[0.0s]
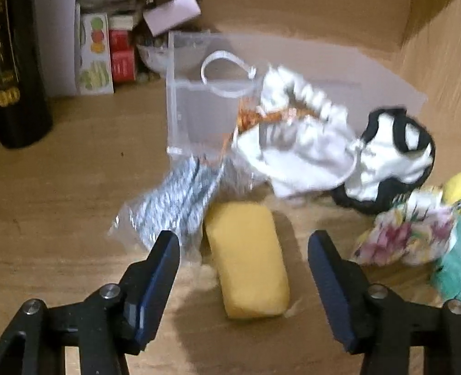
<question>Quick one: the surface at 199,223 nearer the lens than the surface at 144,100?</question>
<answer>Yep</answer>
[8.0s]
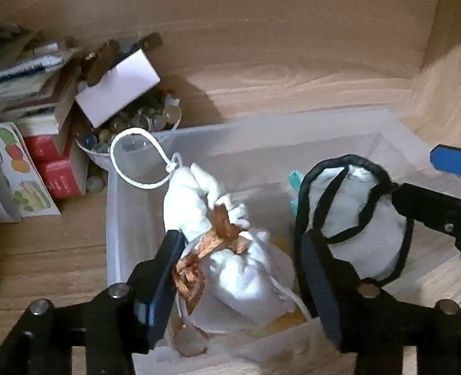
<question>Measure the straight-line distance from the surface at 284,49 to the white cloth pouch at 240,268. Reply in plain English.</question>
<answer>That's roughly 287 mm.</answer>
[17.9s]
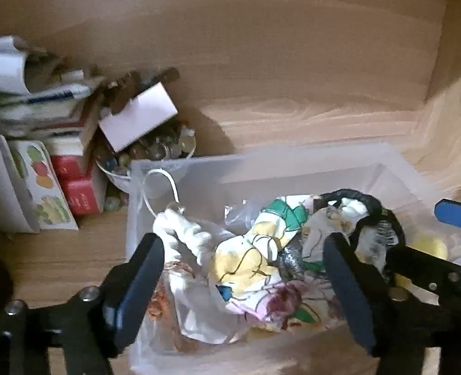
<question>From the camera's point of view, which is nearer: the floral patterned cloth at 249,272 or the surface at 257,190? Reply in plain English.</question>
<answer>That's the floral patterned cloth at 249,272.</answer>
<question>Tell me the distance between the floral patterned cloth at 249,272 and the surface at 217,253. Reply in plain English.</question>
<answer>Approximately 20 mm.</answer>
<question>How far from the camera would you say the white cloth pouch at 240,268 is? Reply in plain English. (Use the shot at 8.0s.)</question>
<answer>Estimated at 109 mm.</answer>
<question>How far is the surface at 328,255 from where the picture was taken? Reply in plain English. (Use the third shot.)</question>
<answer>Around 111 mm.</answer>
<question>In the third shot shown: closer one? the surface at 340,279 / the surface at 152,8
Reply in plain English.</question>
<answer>Closer: the surface at 340,279</answer>
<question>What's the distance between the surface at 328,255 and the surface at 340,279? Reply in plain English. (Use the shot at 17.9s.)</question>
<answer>About 17 mm.</answer>
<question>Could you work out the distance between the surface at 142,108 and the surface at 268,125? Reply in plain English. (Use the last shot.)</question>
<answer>Around 184 mm.</answer>
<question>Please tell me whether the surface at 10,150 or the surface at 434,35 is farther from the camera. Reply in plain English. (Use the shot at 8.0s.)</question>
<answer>The surface at 434,35 sits farther back.</answer>
